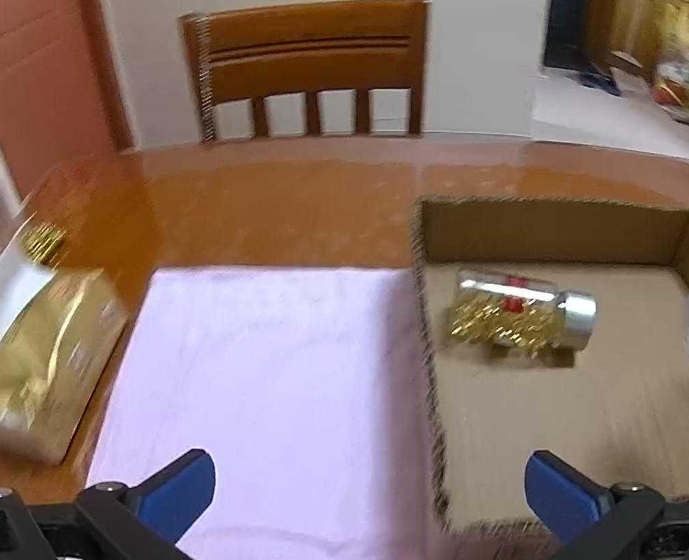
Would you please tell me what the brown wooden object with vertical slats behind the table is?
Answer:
It is a wooden chair.
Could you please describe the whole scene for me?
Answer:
A shiny brown wooden table holds a pale pink cloth, a gold packet on the left and an open cardboard box on the right with a small clear bottle inside. A wooden chair stands behind the table, and two gripper fingers with blue pads show at the bottom of the view.
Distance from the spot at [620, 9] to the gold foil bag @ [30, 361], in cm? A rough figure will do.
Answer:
390 centimeters
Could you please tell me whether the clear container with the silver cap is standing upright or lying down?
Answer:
It is lying down on its side.
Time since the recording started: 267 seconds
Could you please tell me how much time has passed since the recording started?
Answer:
267 seconds have passed since the recording started.
